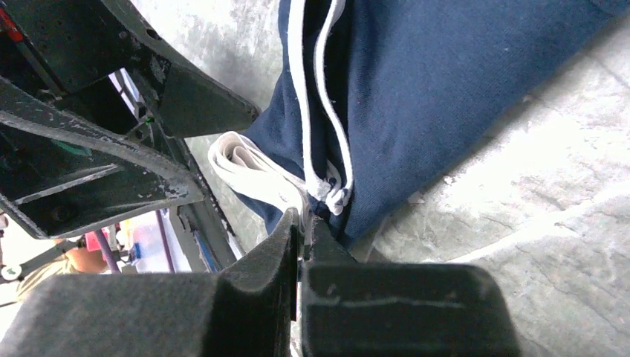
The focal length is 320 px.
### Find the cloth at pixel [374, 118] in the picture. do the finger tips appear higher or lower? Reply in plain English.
In the picture, the finger tips appear lower than the cloth at pixel [374, 118].

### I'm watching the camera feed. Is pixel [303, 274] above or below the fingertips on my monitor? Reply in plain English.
Pixel [303, 274] appears below the fingertips in the photo.

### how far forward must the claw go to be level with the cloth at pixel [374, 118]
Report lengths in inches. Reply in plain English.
The along-axis distance from the fingertips to the cloth at pixel [374, 118] works out to 0.4 in.

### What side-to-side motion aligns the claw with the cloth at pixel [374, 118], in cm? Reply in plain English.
The side-to-side move that centers the gripper on the cloth at pixel [374, 118] is 2.6 cm to the right.

